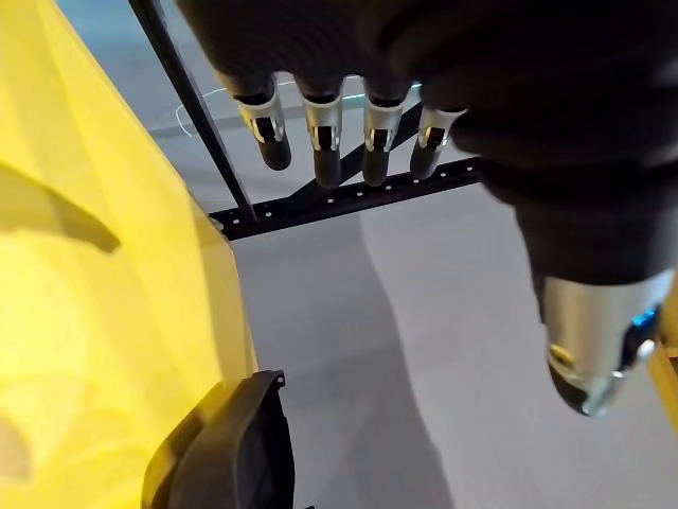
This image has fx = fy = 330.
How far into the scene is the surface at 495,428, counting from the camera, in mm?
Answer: 619 mm
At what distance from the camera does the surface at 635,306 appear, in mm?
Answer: 114 mm
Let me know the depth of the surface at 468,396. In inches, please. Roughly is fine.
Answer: 25 in
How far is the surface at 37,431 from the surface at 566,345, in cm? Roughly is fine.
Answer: 18 cm
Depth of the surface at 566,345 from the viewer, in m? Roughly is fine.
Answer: 0.14 m
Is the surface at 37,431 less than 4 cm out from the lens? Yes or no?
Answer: no
